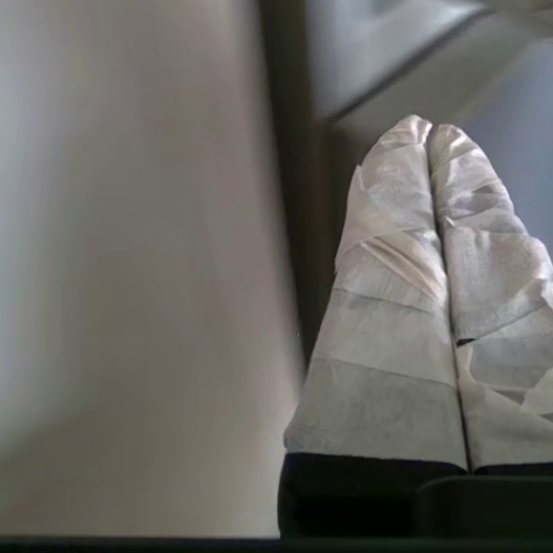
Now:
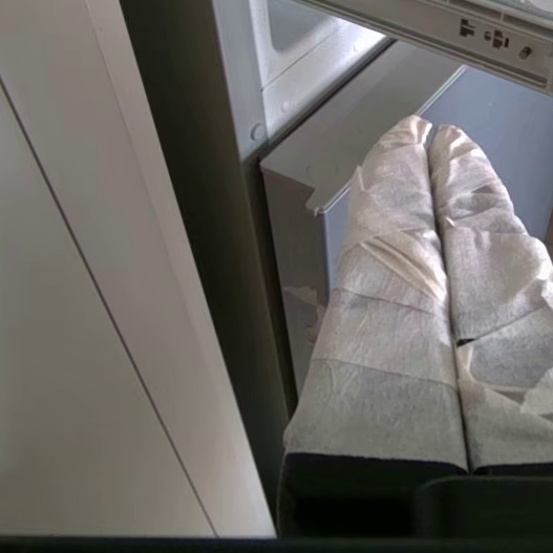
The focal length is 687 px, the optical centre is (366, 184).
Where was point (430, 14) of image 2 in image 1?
out of view
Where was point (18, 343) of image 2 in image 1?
[118, 262]
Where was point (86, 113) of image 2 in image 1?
[196, 57]
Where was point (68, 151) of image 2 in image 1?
[178, 90]
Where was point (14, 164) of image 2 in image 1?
[133, 95]
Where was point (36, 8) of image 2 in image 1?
out of view
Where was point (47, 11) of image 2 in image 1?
out of view
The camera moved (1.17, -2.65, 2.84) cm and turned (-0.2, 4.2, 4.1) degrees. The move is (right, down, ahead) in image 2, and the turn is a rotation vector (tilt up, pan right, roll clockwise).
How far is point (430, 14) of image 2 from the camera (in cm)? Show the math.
Same point in image 1: out of view, so can't triangulate
Estimated depth ≈ 36.9 cm
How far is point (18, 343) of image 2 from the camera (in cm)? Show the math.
Same point in image 1: (118, 262)
Lens distortion: small
With the camera's turn undone = (118, 262) rotated by (0.2, -4.2, -4.1) degrees = (66, 282)
Disparity in y = 282 - 343 = -61 px
Pixels from centre = 282 - 184 = 98 px
Depth = (focal length · move down - pixels from centre · move ahead) / disparity = (687 · (-2.65) - 98 · 2.84) / (-61) = (-1820.55 - 278.32) / (-61) = -2098.87 / (-61) = 34.4 cm
